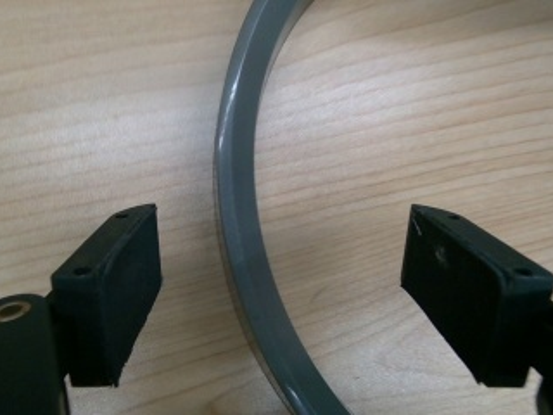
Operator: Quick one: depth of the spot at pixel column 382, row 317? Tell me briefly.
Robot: 0.13 meters or so.
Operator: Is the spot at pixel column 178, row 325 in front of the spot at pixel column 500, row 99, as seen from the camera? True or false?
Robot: true
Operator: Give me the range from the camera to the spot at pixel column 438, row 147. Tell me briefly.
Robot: About 0.15 meters from the camera.
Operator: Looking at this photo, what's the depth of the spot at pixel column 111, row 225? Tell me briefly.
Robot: 0.08 meters.
